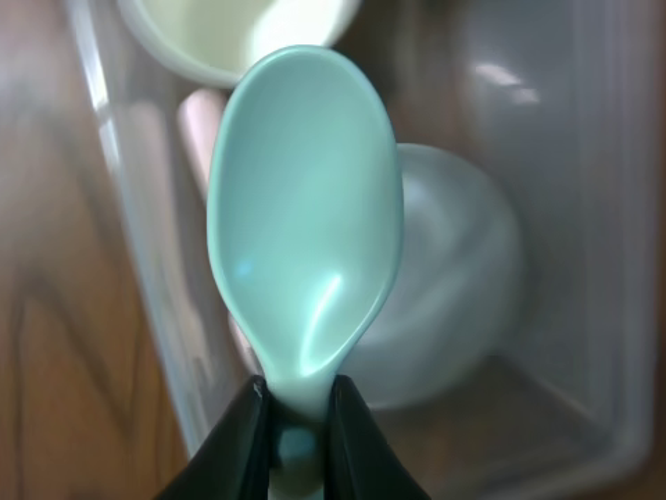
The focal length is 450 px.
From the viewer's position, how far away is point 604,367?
305 mm

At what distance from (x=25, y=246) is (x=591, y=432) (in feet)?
1.20

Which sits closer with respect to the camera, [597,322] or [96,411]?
[96,411]

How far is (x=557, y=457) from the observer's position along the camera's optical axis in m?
0.31

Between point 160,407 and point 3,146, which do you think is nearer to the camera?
point 3,146

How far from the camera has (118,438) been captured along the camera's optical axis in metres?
0.25

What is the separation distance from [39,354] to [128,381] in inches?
1.97

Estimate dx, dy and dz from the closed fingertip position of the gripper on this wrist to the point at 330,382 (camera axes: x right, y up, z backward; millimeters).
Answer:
(8, 9, 6)

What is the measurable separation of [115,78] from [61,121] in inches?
1.38

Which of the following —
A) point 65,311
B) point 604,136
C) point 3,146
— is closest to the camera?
point 3,146

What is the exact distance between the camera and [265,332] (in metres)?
0.08

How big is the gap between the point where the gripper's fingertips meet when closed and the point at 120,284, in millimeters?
179

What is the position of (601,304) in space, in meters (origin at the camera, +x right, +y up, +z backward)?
(0.167, -0.034, -0.296)

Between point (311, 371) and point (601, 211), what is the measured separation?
0.860 feet

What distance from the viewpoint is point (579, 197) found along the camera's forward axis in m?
0.28

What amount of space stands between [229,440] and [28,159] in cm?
21.8

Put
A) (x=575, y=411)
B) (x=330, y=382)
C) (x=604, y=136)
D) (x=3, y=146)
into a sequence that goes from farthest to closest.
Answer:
(x=575, y=411)
(x=604, y=136)
(x=3, y=146)
(x=330, y=382)

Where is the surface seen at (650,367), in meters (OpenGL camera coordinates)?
(0.209, -0.078, -0.316)

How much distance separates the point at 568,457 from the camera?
1.035ft

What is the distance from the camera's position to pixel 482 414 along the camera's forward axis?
0.963 ft

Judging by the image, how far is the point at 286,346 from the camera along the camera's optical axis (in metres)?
0.09

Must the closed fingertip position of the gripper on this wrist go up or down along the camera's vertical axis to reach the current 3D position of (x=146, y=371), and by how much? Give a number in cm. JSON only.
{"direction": "down", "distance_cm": 3.5}

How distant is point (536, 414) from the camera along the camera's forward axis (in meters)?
0.30

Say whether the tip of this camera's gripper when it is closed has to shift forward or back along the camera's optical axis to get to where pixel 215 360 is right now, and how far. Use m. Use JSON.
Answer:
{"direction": "forward", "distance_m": 0.162}

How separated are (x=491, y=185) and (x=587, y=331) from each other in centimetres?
11.6

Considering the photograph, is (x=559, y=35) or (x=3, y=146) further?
(x=559, y=35)

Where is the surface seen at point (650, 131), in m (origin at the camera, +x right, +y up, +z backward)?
(0.188, 0.071, -0.283)
